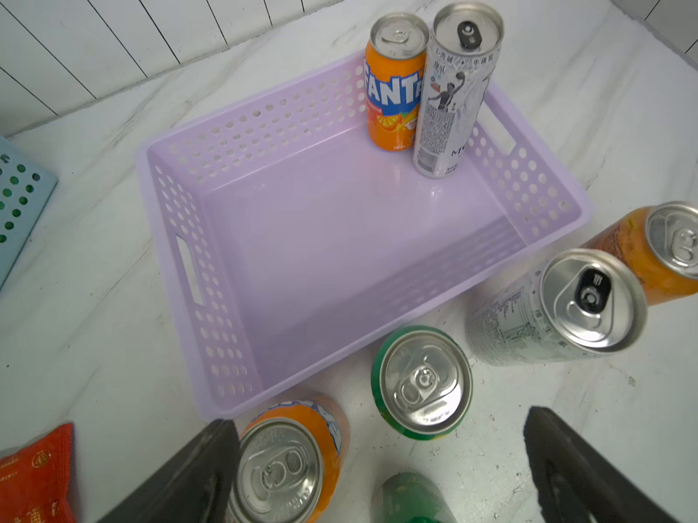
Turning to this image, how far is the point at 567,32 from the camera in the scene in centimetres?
38.1

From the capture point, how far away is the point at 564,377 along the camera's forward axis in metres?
0.262

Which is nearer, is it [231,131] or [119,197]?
[231,131]

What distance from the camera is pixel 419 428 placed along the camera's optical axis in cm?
16.3

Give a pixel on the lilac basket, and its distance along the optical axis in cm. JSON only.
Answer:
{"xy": [184, 213], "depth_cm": 29.8}

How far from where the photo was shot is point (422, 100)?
0.876 ft

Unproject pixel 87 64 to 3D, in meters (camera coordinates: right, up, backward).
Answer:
(-0.355, 0.251, -0.419)

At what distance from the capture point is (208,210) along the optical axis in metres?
0.346

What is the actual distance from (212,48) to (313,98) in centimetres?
26.5

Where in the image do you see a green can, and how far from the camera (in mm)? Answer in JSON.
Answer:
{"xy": [421, 385], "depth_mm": 170}

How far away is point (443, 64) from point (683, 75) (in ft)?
1.241

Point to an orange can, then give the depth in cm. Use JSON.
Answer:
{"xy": [392, 91], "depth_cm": 27.5}

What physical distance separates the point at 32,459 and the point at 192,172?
10.94 inches

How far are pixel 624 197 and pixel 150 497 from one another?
0.435 metres

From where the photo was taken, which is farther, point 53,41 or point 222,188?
point 53,41

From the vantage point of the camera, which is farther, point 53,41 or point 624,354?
point 53,41

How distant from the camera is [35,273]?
0.343 m

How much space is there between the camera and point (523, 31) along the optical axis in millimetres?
386

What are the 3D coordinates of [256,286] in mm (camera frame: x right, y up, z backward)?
(-95, -25, -312)

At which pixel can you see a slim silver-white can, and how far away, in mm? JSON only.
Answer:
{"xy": [451, 103], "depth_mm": 243}

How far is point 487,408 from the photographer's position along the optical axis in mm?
260
